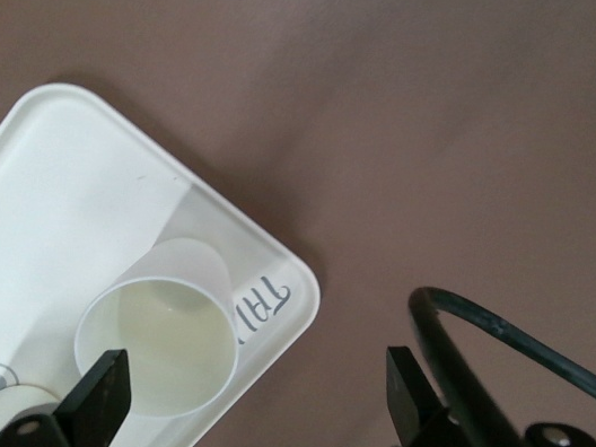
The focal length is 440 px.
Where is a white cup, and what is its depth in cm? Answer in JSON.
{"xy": [166, 312], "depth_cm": 28.9}
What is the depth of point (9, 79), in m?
0.251
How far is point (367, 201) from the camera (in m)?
0.282
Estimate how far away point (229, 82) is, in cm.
25.9
